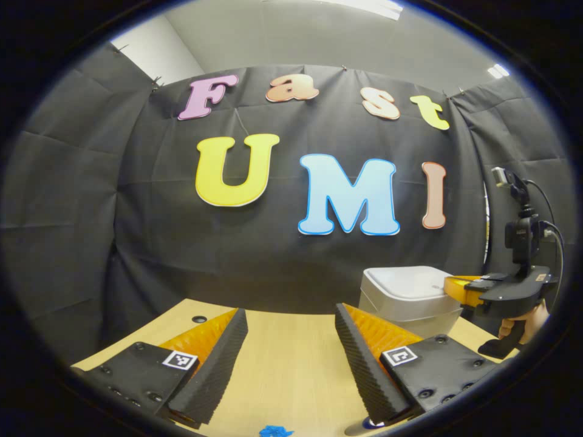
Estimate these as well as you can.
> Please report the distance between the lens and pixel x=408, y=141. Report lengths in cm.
75.7cm
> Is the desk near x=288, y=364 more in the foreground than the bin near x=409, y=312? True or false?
False
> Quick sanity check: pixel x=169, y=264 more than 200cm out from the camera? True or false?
False
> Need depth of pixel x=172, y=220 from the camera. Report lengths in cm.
75.5cm
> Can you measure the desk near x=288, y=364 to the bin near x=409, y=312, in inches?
14.6in
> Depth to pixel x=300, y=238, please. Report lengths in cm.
74.1cm
